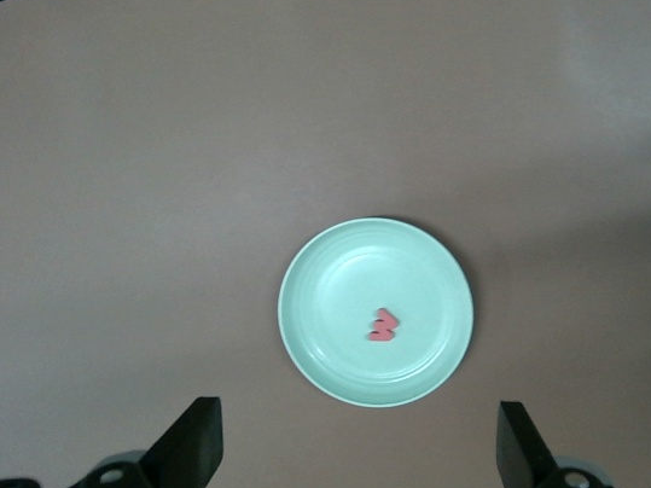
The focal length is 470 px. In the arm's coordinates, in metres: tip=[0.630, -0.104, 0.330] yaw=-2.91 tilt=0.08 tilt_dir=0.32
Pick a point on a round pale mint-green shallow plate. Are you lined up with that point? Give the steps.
Round pale mint-green shallow plate: at (366, 354)
Where the gripper would land: (405, 277)
Gap right in the picture ≈ -0.043 m
Gap up in the picture ≈ -0.084 m
Picture right, in the arm's axes = (cos(yaw), sin(yaw)) = (cos(-2.91), sin(-2.91)) = (-0.973, -0.230)
Picture up, in the arm's axes = (-sin(yaw), cos(yaw)) = (0.230, -0.973)
Move = gap right * picture right + gap up * picture up = -0.043 * (-0.973, -0.230) + (-0.084) * (0.230, -0.973) = (0.023, 0.092) m
Goal = tip + move = (0.630, -0.104) + (0.023, 0.092) = (0.653, -0.012) m
Distance to move = sqrt(0.023^2 + 0.092^2) = 0.095 m
Lined up (within 0.02 m)? 0.095 >= 0.02, so no
